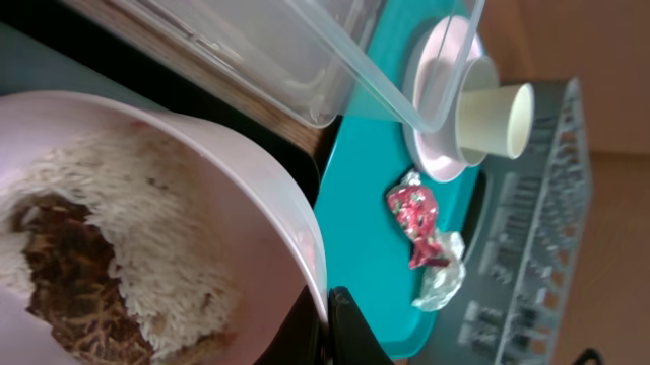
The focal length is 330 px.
deeper of the spot at column 21, row 196 and the spot at column 391, row 202	spot at column 391, row 202
closer one (the spot at column 333, row 177, the spot at column 429, row 195)	spot at column 333, row 177
the spot at column 612, row 131 z distance from camera (centimeters)	82.2
camera-to-spot at column 338, row 330 distance (centimeters)	6.6
sensor-to-spot at column 264, row 30 distance (centimeters)	17.6
